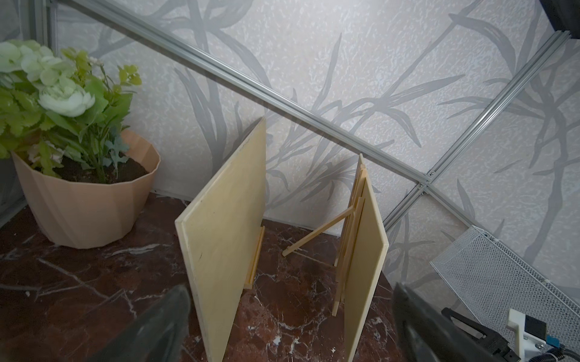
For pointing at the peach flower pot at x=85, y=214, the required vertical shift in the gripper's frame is down.
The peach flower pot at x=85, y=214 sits 14in from the camera.
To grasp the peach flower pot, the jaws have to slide left.
